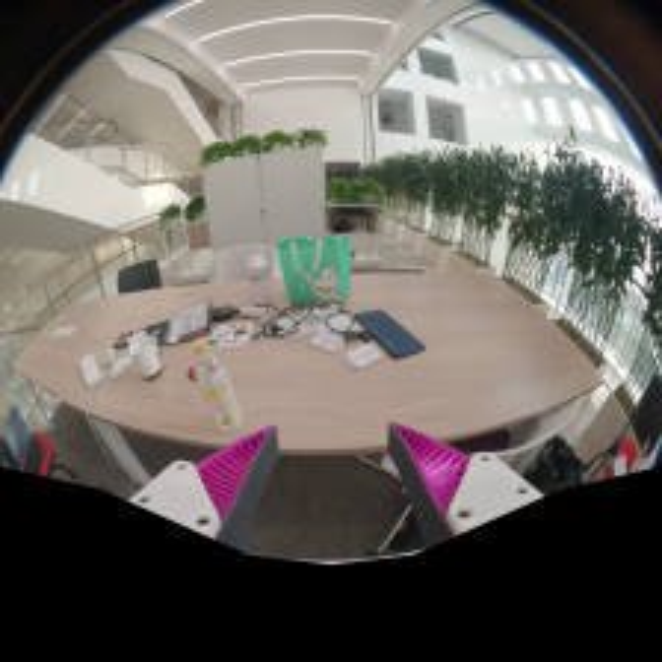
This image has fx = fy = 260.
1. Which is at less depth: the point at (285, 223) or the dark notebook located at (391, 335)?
Going with the dark notebook located at (391, 335).
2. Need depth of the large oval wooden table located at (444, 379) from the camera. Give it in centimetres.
63.0 centimetres.
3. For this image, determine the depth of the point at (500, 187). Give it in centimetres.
Close to 201.0 centimetres.
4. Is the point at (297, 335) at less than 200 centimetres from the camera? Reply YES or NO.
YES.
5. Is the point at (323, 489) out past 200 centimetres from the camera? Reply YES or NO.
NO.
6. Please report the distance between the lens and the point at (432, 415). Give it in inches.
It's about 21.0 inches away.
